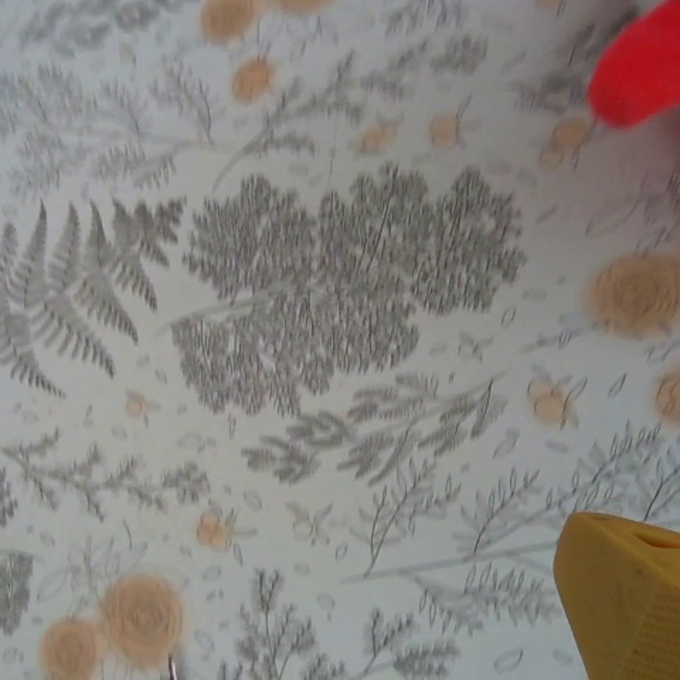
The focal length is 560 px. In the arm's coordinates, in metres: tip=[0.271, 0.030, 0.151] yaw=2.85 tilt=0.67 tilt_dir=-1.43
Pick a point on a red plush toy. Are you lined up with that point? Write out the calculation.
Red plush toy: at (662, 64)
Going straight down, the gripper lands at: (384, 471)
Offset right in the picture ≈ 0.091 m
Offset up in the picture ≈ 0.123 m
Picture right, in the arm's axes = (cos(yaw), sin(yaw)) = (cos(2.85), sin(2.85)) = (-0.958, 0.287)
Picture up, in the arm's axes = (-sin(yaw), cos(yaw)) = (-0.287, -0.958)
Move = offset right × picture right + offset up × picture up = 0.091 × (-0.958, 0.287) + 0.123 × (-0.287, -0.958) = (-0.122, -0.092) m
Target = tip + move = (0.271, 0.030) + (-0.122, -0.092) = (0.149, -0.062) m
Distance to move = √((-0.122)² + (-0.092)²) = 0.153 m
Lined up (within 0.02 m)? 0.153 ≥ 0.02, so no
